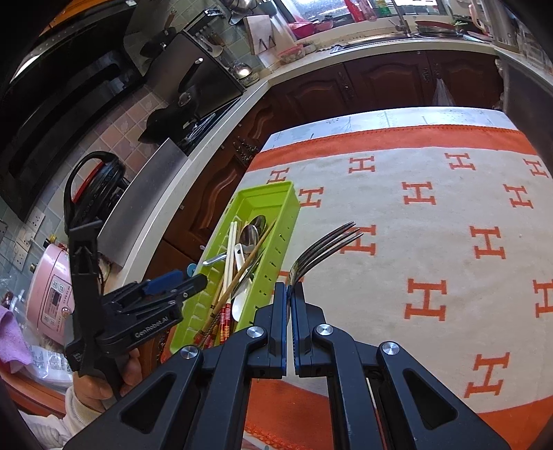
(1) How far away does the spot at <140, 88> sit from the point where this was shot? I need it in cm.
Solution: Roughly 72.5cm.
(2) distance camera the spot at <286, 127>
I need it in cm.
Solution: Roughly 92.1cm.
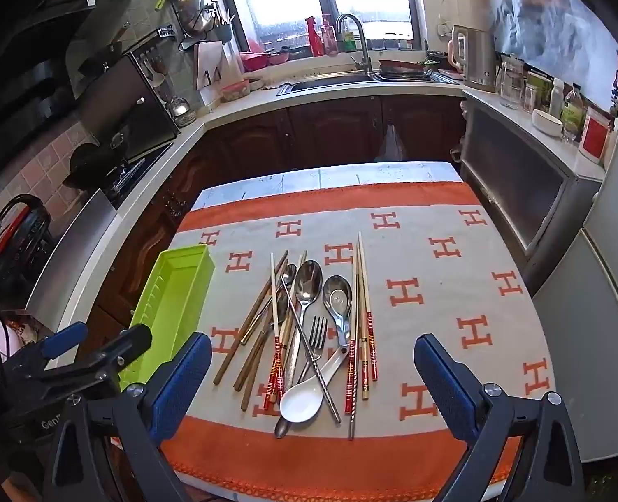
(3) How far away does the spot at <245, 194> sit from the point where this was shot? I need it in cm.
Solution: Roughly 59.4cm.
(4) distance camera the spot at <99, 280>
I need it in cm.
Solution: Roughly 39.5cm.
